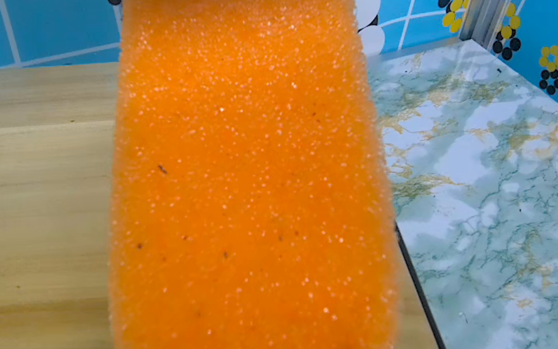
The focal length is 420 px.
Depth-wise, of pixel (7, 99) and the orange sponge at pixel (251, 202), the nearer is the orange sponge at pixel (251, 202).
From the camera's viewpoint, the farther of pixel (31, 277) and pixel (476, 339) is pixel (476, 339).
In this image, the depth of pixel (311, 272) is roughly 9.5 centimeters.
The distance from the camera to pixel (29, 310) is 14.1 centimeters.
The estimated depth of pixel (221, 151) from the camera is 10.3 centimeters.
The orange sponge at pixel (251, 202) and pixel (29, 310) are 9.7 centimeters apart.
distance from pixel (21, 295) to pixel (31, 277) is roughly 0.7 centimeters
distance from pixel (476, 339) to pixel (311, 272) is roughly 28.4 centimeters
